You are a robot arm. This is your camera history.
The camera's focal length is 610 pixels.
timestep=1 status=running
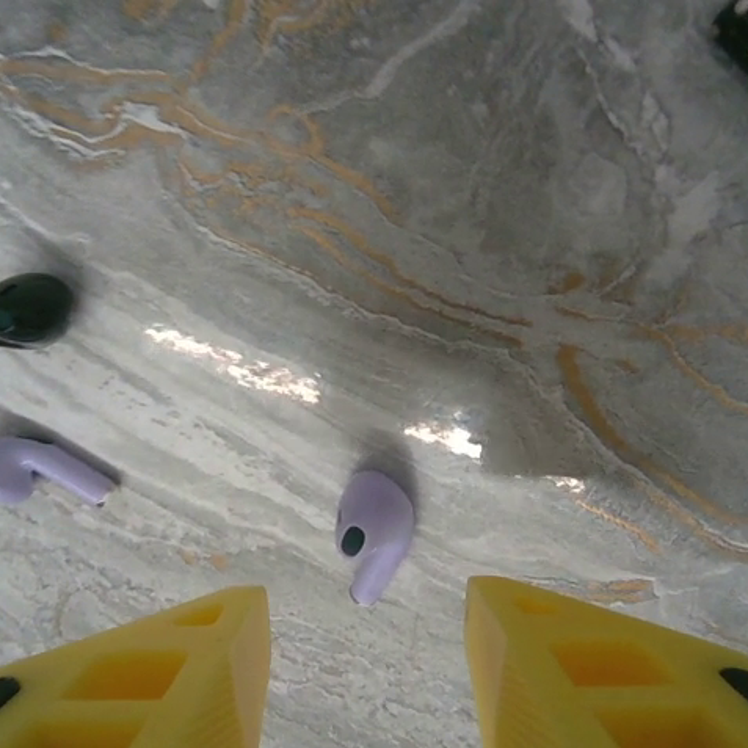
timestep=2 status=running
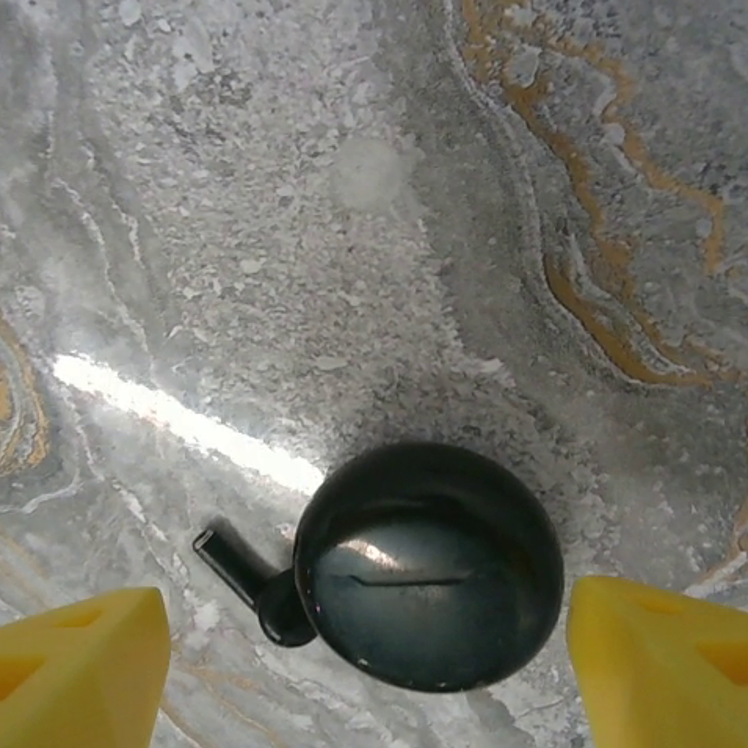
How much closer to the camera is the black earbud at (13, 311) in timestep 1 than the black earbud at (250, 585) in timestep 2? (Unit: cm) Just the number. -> 2.8
